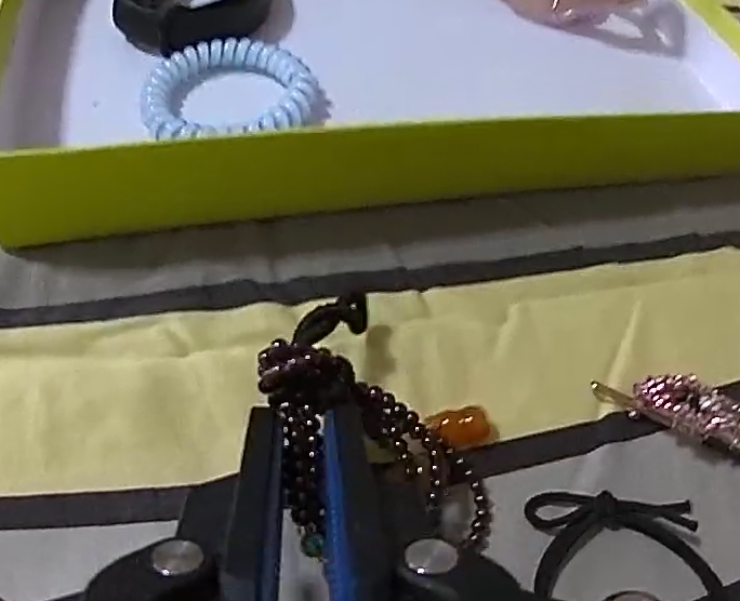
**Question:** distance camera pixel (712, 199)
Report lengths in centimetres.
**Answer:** 21.0

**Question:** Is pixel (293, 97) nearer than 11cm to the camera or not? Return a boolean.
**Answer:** false

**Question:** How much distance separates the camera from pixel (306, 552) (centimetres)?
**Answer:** 12.7

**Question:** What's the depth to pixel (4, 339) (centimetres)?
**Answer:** 14.5

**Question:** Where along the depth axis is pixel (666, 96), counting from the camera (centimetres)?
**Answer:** 24.1

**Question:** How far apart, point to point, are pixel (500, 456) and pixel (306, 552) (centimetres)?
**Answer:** 4.9

